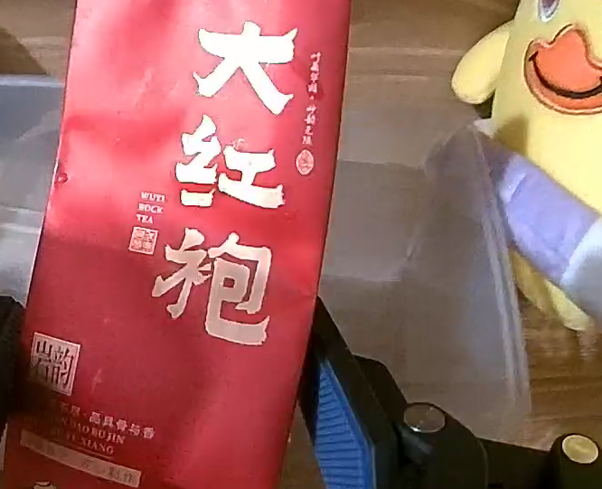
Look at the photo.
Operator: How far is the point at <100, 145> from me, looking through this camera? Tell me briefly.
Robot: The depth at the point at <100, 145> is 0.098 m.
Operator: The point at <378, 308> or the point at <72, 357>, farther from camera? Use a full sentence.
Robot: In this photo, of the point at <378, 308> and the point at <72, 357>, the more distant one is the point at <378, 308>.
Operator: Tell me how far into the scene the point at <475, 175> sits, measured from the camera. Tell me briefly.
Robot: The point at <475, 175> sits 0.178 m from the camera.
Operator: From where this photo was taken, how far away is the point at <449, 239>? Use a full sentence.
Robot: The z-distance from the camera to the point at <449, 239> is 0.195 m.
Operator: Say the depth of the point at <464, 392>. Use a full sentence.
Robot: The distance from the camera to the point at <464, 392> is 0.154 m.
Operator: Would you say the point at <559, 375> sits under 0.4 m away from the camera?
Robot: Yes
